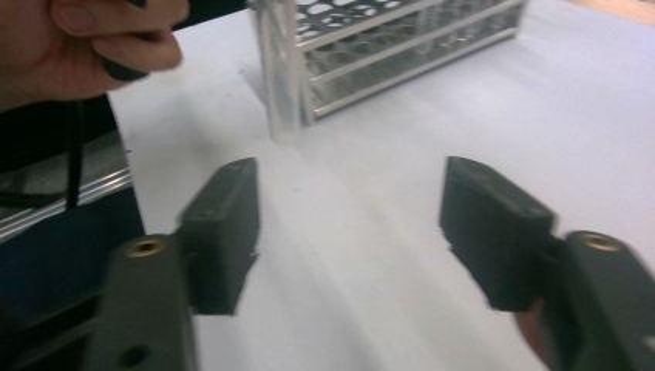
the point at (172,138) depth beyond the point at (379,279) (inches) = 4.0
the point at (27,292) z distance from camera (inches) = 9.8
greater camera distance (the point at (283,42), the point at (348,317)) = point at (283,42)
